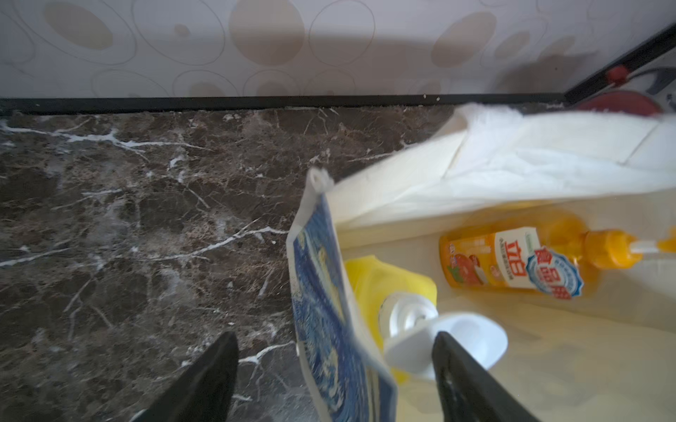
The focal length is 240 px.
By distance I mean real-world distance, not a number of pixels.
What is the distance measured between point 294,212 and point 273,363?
209 millimetres

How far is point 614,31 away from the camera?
44.9cm

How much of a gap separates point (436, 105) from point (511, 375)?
0.450 meters

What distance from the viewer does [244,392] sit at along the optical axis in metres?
0.322

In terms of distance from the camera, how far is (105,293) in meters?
0.314

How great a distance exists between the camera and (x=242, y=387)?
32.3cm

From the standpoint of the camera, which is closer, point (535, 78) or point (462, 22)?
point (462, 22)

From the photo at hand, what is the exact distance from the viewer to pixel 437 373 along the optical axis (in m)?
0.091

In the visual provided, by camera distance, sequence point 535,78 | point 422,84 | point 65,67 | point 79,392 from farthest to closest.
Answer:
point 535,78 > point 422,84 > point 65,67 > point 79,392

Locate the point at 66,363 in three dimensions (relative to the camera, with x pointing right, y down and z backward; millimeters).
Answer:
(-332, 178, -291)

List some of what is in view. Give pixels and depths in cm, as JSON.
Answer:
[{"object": "white pump", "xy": [410, 347], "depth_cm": 9.5}]

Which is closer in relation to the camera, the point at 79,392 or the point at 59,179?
the point at 79,392

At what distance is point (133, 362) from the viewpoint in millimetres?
305

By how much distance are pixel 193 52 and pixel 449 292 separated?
538mm

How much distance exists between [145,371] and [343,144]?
42.4cm

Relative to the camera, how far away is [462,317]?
103mm

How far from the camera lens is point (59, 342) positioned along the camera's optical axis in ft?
0.966

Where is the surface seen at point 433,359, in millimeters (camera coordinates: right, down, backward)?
(40, 57, -96)
